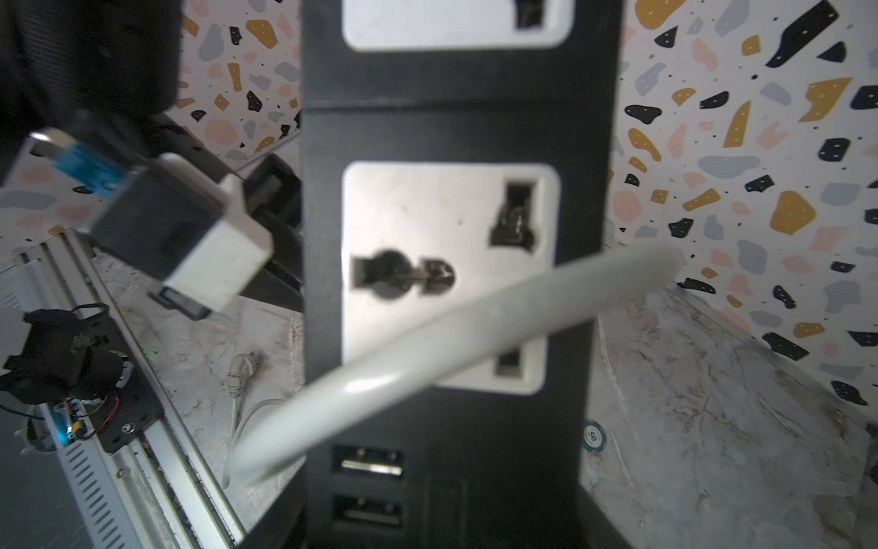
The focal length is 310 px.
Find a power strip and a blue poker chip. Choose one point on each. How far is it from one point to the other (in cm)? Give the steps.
Power strip: at (425, 210), depth ≈ 5.0 cm
Blue poker chip: at (596, 443), depth ≈ 44.4 cm
Offset across the image ≈ 33.7 cm
Depth offset = 44.4 - 5.0 = 39.4 cm
Straight-line distance = √(offset across the image² + depth offset²) = √(33.7² + 39.4²) = 51.8 cm
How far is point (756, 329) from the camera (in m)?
0.525
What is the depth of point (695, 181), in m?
0.484
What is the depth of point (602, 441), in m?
0.446
